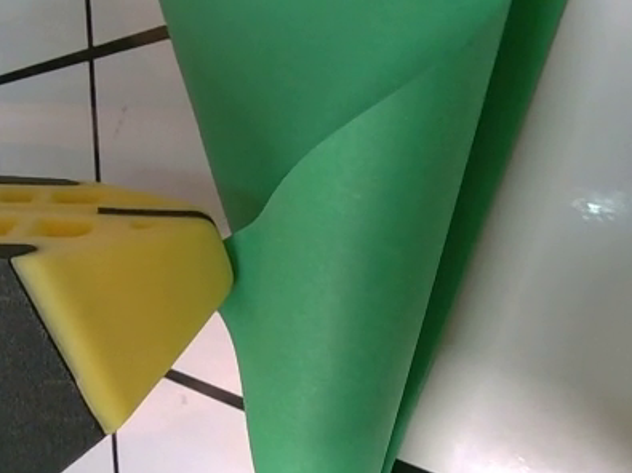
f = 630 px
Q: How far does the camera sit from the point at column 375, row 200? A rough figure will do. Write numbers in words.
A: Four inches
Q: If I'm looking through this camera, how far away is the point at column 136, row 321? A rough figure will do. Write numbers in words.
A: Four inches
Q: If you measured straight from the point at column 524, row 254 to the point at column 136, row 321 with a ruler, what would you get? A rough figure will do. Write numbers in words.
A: Three inches
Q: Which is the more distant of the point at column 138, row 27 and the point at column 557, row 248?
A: The point at column 138, row 27
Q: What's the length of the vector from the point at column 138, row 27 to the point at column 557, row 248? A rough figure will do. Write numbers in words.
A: Six inches
